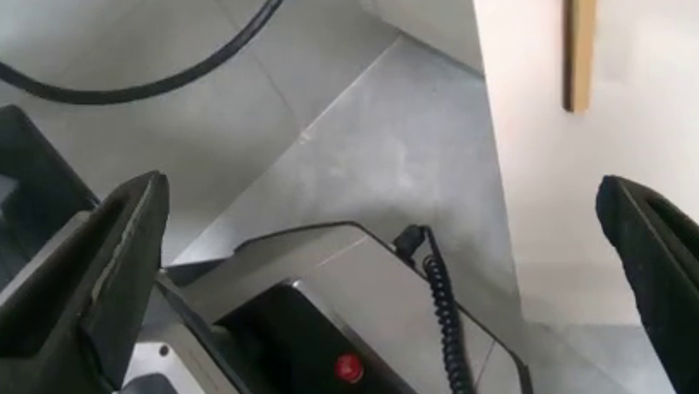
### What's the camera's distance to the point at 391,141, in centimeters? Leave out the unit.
96.3

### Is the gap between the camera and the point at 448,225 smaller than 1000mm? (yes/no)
Yes.

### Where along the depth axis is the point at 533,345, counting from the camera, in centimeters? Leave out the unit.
75.1

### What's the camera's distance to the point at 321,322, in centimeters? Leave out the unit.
57.2

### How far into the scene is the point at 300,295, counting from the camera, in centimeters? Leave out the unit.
59.7

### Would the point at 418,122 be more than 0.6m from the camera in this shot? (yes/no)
Yes.

